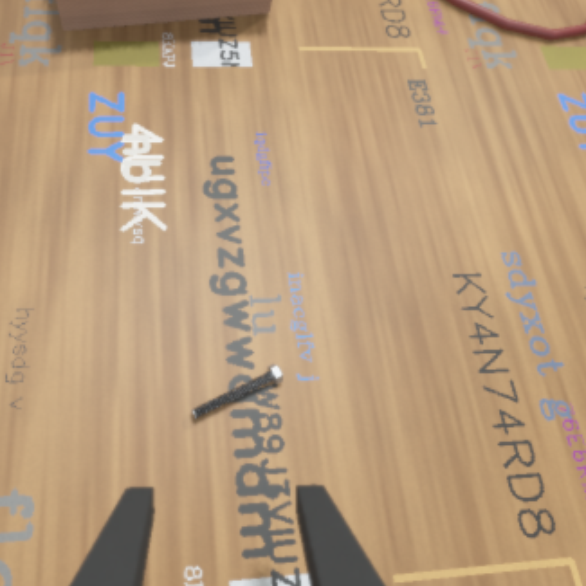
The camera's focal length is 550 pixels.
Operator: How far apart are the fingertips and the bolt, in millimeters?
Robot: I estimate 45 millimeters.
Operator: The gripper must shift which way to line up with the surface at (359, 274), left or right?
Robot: That's right.
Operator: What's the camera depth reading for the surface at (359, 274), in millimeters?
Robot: Somewhere near 166 millimeters.
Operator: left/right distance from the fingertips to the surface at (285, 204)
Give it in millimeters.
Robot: 20 millimeters right or so.
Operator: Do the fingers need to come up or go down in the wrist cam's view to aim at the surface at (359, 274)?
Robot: Head up to aim at the surface at (359, 274).
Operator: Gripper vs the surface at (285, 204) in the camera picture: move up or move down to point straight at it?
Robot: Up, in its own frame.
